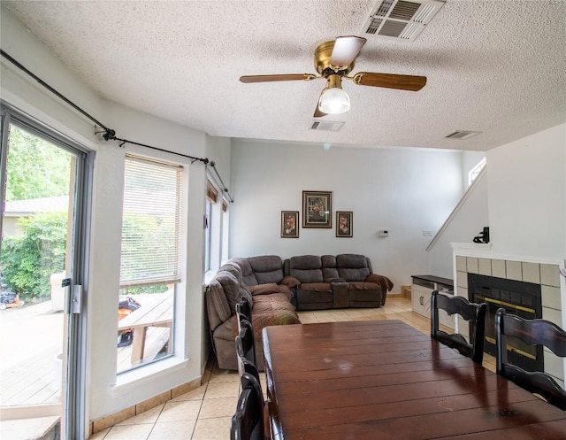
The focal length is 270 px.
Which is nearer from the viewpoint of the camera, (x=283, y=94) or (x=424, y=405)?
(x=424, y=405)

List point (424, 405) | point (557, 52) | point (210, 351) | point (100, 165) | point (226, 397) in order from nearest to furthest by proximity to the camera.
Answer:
point (424, 405), point (557, 52), point (100, 165), point (226, 397), point (210, 351)

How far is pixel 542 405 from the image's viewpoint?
1.03 m

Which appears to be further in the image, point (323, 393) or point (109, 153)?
point (109, 153)

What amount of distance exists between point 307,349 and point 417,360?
594 mm

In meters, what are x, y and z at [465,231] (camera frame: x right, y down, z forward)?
(3.34, 0.21, 4.94)

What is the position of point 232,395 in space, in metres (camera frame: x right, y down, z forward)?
(-0.46, 1.60, 2.46)

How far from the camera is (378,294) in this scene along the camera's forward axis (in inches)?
209

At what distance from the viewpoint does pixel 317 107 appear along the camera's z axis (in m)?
1.66

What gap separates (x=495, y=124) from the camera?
2.50 metres

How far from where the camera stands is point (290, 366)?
4.47 ft

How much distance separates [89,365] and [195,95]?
2088 millimetres

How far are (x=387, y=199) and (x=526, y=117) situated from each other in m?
4.14

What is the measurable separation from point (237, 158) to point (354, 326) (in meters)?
4.80

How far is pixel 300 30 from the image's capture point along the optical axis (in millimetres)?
1342

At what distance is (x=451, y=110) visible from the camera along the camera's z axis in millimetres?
2203

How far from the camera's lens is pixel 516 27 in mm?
1305

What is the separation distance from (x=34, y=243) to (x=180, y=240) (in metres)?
1.09

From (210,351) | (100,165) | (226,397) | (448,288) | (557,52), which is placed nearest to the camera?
(557,52)

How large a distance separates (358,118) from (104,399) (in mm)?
3019

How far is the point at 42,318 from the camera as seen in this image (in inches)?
66.4

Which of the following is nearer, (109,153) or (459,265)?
(109,153)

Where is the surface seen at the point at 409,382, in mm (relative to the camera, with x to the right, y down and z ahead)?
(563, 727, 1206)
